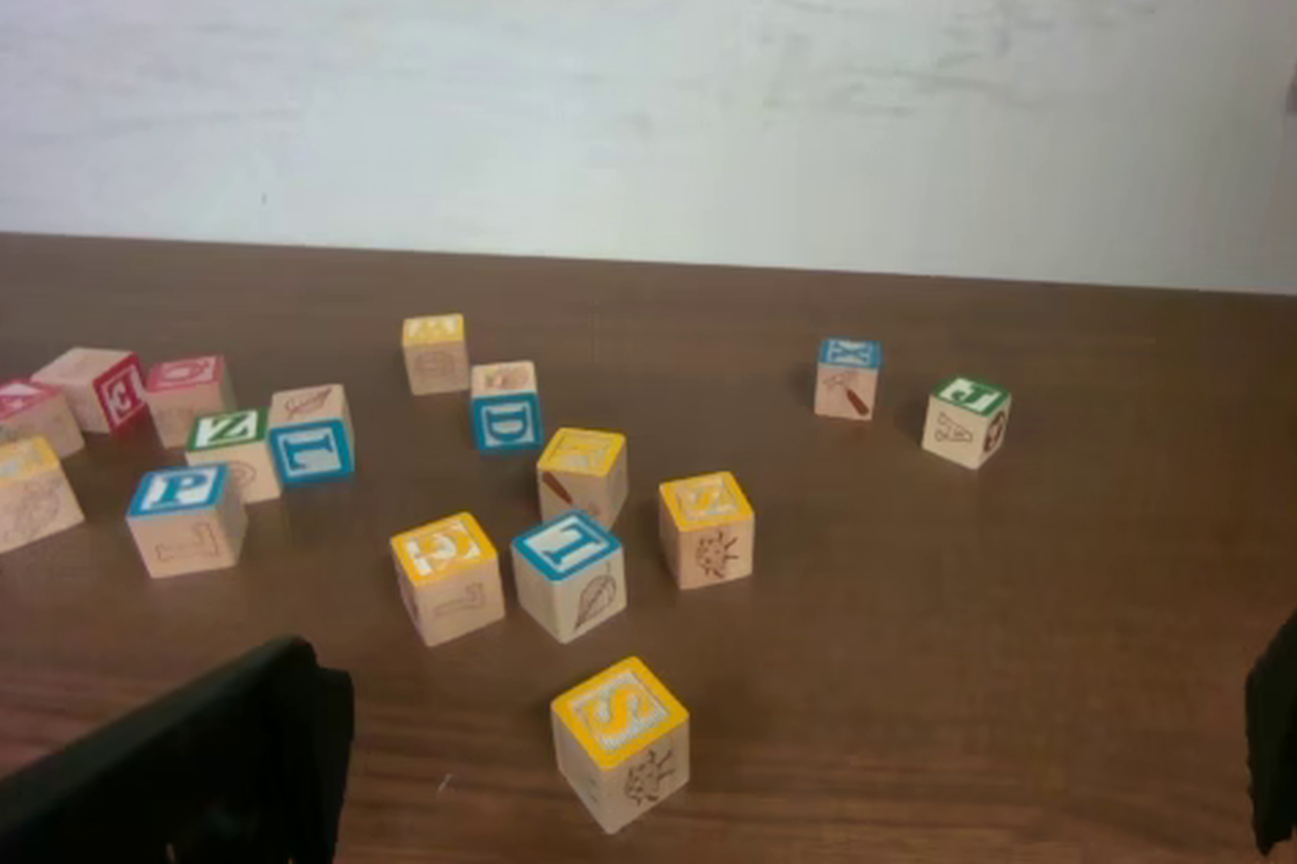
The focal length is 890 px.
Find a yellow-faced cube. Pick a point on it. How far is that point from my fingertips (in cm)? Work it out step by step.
Where the fingertips would meet: at (753, 695), depth ≈ 9.5 cm
Yellow-faced cube: at (619, 718), depth ≈ 25.7 cm
Forward = object depth − fingertip depth = 25.7 − 9.5 = 16.2 cm
Right of the fingertips ≈ -3.9 cm
Down from the fingertips ≈ 6.6 cm
Total distance = √(forward² + right² + down²) = √(16.2² + (-3.9)² + 6.6²) = 17.9 cm
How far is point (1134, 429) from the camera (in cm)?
46.9
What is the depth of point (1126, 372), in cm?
52.4
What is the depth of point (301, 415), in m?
0.393
